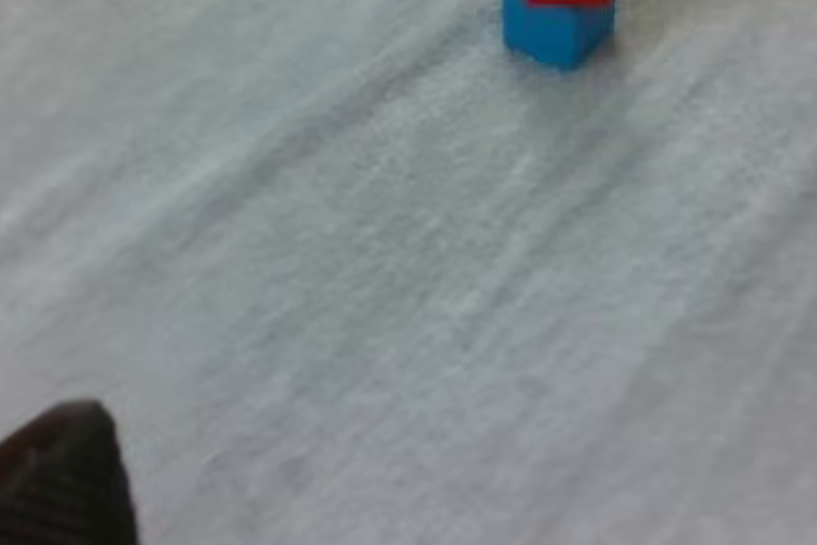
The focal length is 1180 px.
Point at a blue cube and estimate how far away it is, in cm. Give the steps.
Pixel: (557, 37)
Endpoints: (502, 18), (613, 18)
Apparent size = 613 - 502 = 111 px
Actual size: about 5.2 cm
Distance from the camera = focal length * actual size / apparent size = 1180 * 5.2 / 111 = 55.3 cm
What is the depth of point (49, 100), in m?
0.552
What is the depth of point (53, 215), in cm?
50.5
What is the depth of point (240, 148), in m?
0.526
